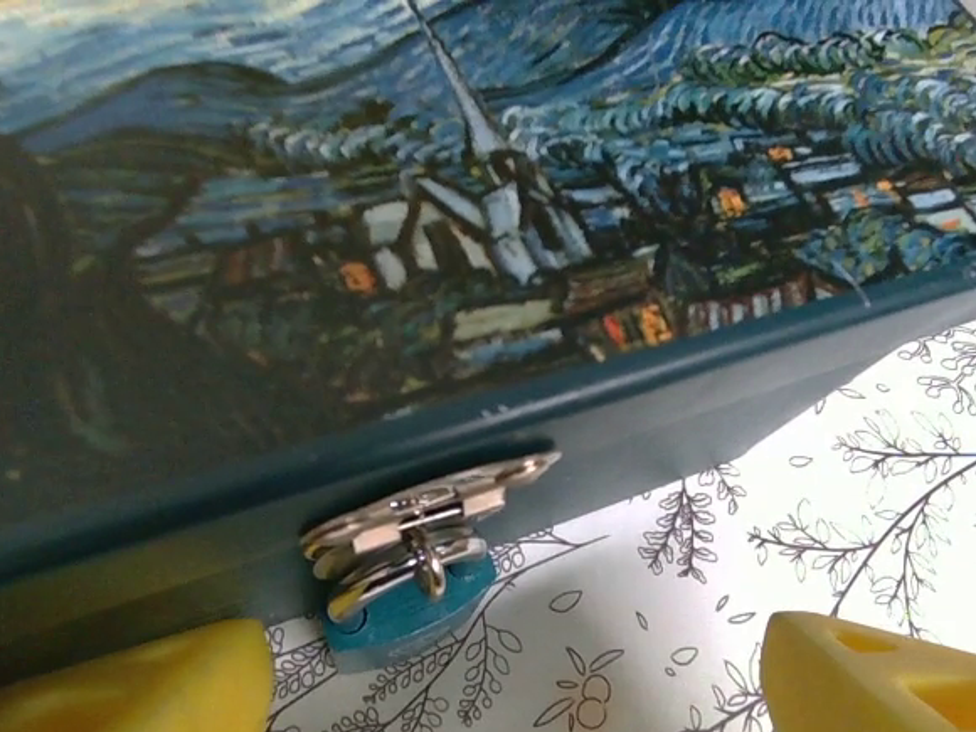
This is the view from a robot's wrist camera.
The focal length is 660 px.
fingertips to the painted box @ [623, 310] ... 5.6 cm.
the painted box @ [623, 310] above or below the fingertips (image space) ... Above.
